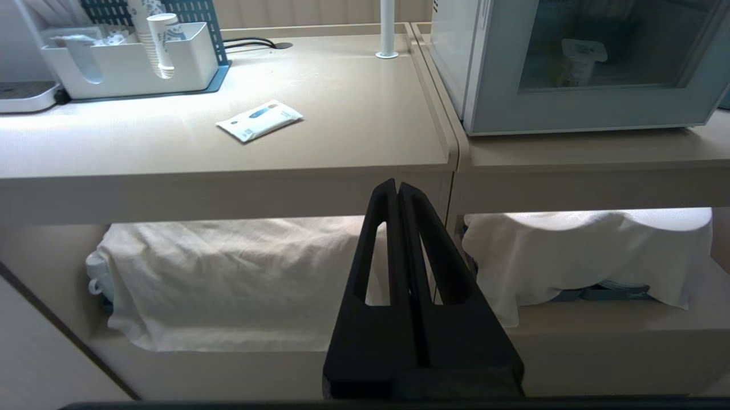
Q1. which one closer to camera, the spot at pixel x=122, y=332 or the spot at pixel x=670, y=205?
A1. the spot at pixel x=670, y=205

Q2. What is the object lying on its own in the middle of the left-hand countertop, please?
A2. A small white and blue packet

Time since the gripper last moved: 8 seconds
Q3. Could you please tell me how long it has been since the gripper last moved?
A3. It has been 8 seconds since the gripper last moved.

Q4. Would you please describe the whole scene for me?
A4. A black two-fingered gripper points toward a pale counter with shelves beneath it. On the counter are a white bin of items, a small flat packet, a white pole and a light-coloured cabinet with a see-through front. Pale cloths hang over the things on the shelves below.

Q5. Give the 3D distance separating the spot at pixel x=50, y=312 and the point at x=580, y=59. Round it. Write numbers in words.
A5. one hundred thirteen centimetres

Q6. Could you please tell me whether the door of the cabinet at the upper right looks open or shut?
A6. It looks shut.

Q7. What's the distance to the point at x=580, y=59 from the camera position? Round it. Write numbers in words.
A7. fifty-six centimetres

